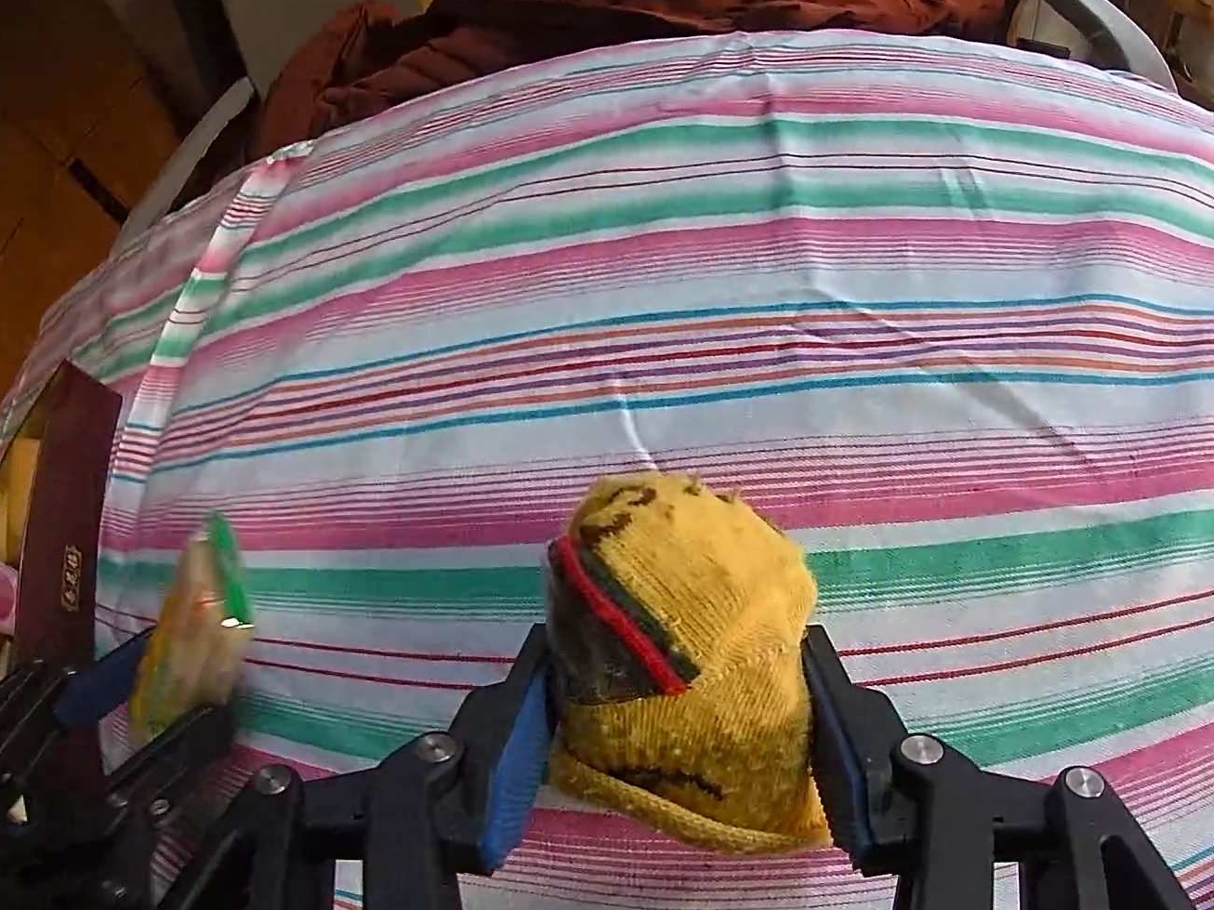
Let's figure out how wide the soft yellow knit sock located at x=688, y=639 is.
4.4 centimetres
